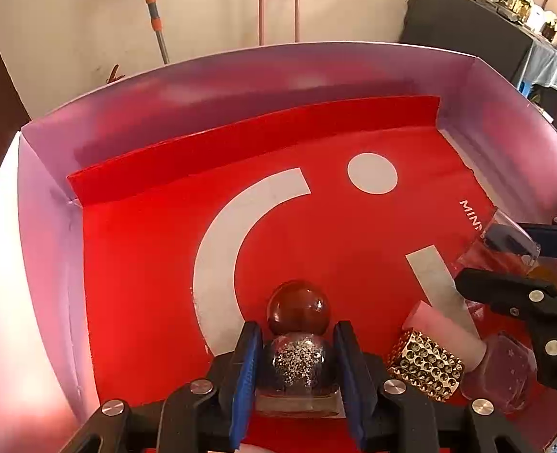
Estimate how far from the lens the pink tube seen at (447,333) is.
10.7 centimetres

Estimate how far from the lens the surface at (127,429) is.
5.6 centimetres

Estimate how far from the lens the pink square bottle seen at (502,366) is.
9.4 centimetres

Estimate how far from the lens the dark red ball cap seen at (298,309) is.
11.1 centimetres

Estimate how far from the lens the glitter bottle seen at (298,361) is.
9.5 centimetres

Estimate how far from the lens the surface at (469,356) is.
10.1 centimetres

